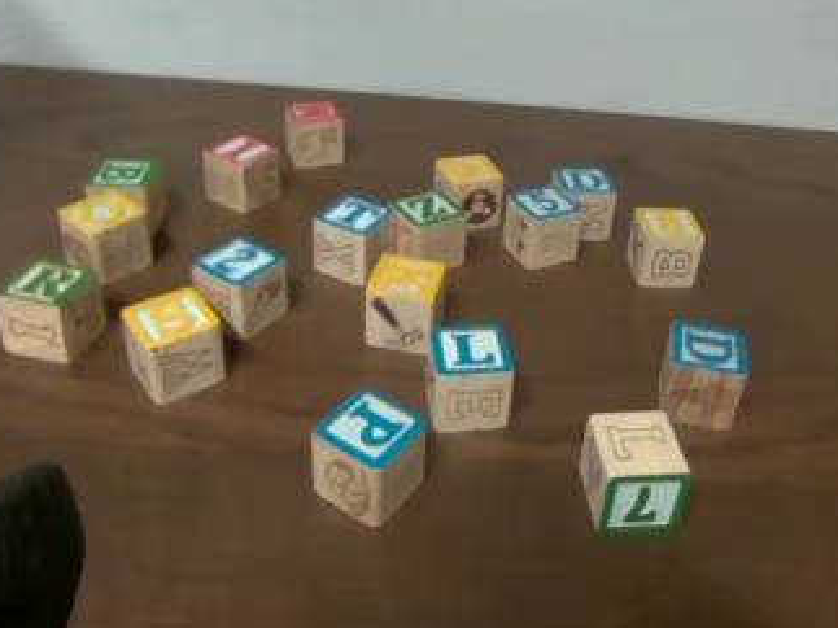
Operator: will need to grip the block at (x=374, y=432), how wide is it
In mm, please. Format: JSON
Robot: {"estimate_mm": 41}
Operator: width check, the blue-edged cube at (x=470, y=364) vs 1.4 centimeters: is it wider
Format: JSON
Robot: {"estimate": true}
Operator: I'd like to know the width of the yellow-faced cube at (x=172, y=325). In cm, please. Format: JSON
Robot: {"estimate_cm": 3.5}
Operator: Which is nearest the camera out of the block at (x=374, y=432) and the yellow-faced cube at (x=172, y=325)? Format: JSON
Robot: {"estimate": "block"}
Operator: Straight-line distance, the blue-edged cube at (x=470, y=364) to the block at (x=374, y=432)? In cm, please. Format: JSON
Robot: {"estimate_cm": 5.0}
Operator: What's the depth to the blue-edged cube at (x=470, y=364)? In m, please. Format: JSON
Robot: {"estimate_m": 0.321}
